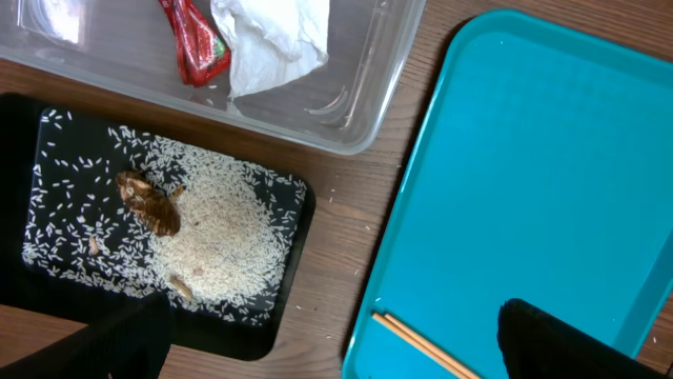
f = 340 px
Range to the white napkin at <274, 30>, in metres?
0.264 metres

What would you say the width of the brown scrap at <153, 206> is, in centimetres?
2.8 centimetres

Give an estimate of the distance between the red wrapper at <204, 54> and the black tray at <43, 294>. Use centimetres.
28.3 centimetres

